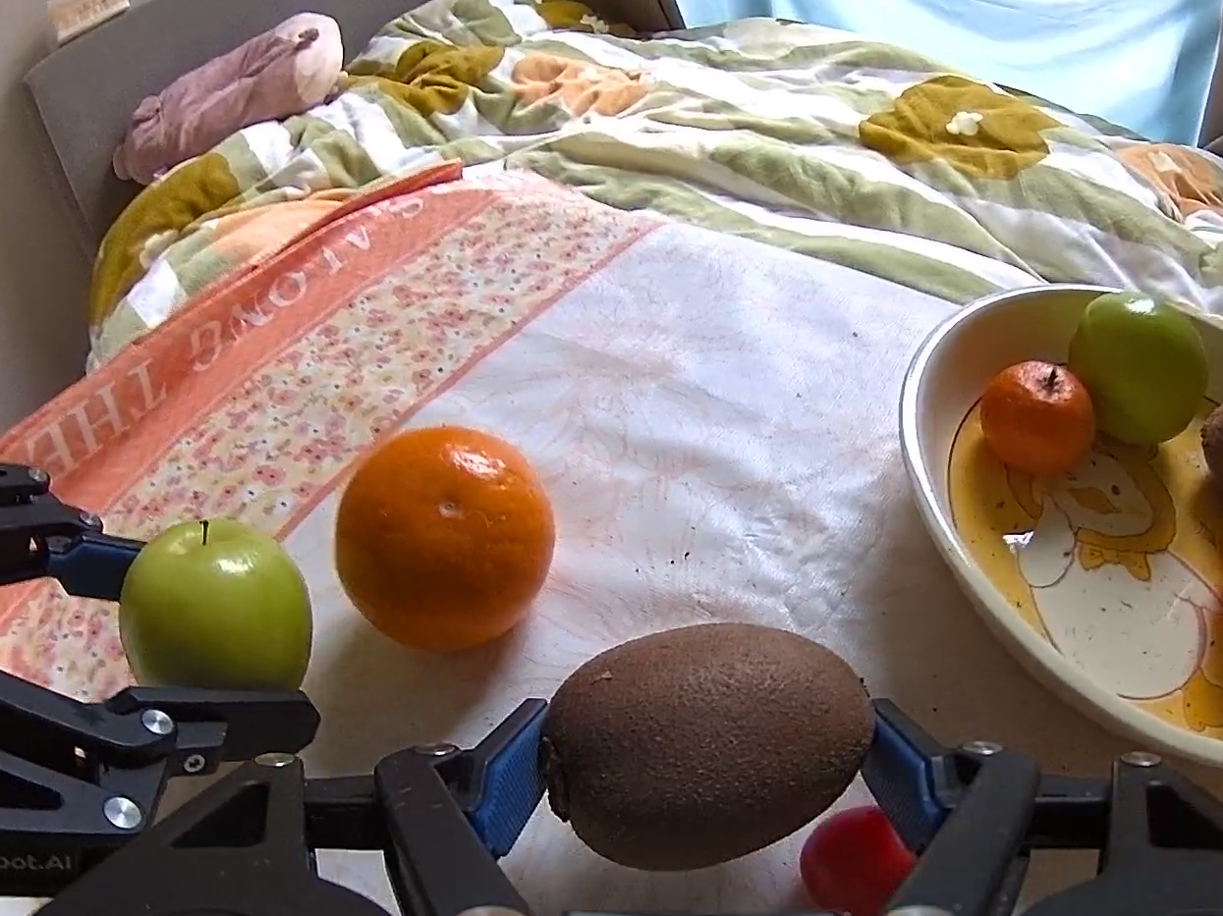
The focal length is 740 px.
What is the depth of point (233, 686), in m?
0.141
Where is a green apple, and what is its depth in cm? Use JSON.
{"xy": [213, 603], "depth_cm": 13.9}
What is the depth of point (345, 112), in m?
0.867
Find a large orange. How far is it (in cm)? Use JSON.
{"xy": [443, 518], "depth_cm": 17.4}
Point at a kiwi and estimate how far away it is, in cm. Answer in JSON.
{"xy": [689, 749], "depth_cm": 11.3}
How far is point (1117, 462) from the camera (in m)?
0.230
